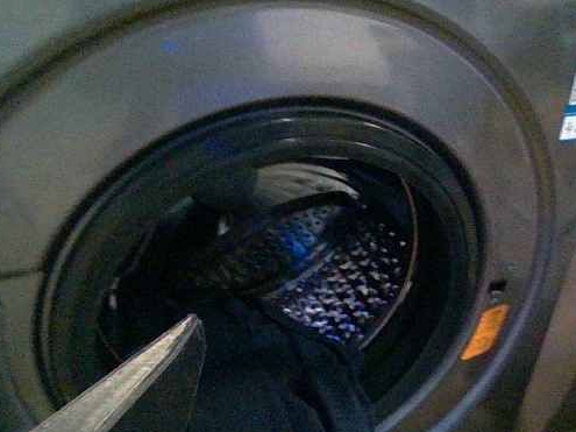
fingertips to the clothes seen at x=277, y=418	14.5 in.
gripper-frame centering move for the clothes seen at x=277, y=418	2.9 in left, then 11.3 in down.
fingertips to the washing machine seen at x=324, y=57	8.3 in.
